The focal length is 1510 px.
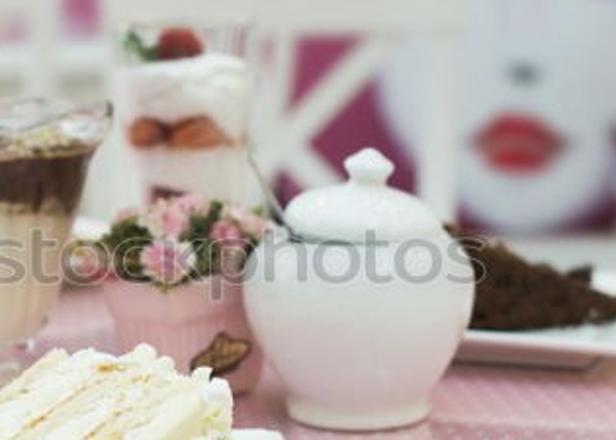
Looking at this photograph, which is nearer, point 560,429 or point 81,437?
point 81,437

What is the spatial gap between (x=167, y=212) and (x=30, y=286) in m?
0.11

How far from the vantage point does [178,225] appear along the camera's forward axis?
40.5 inches

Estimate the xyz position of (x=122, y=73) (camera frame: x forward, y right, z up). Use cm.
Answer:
(125, -15, 12)

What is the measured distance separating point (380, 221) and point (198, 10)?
104cm

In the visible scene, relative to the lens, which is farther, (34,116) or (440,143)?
(440,143)

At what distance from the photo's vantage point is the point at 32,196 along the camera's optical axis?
3.31ft

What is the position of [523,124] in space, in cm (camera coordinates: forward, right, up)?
(409, 57, 25)

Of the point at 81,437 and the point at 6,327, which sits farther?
the point at 6,327

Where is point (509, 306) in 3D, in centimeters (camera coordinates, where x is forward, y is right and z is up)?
(113, 15, -6)

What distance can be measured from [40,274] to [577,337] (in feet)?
1.30

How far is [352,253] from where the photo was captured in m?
0.95

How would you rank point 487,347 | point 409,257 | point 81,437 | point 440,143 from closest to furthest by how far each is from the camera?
point 81,437 < point 409,257 < point 487,347 < point 440,143

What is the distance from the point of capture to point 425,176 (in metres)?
1.98

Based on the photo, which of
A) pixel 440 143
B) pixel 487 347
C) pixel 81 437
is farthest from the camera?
pixel 440 143

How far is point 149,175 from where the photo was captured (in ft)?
4.05

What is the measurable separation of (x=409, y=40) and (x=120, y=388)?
3243 mm

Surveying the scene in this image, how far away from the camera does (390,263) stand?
3.09 ft

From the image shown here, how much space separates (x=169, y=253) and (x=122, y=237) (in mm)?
44

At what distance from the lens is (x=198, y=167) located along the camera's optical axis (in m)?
1.23

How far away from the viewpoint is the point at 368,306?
0.94 meters

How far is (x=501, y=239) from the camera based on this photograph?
53.9 inches

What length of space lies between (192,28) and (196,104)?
0.23 feet
